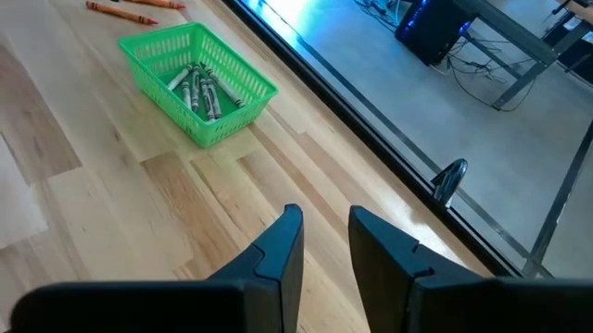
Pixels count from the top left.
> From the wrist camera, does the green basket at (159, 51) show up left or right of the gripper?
left
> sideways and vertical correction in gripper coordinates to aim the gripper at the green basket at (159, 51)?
18.6 cm left; 5.9 cm up
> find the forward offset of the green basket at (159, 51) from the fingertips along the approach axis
approximately 29.7 cm
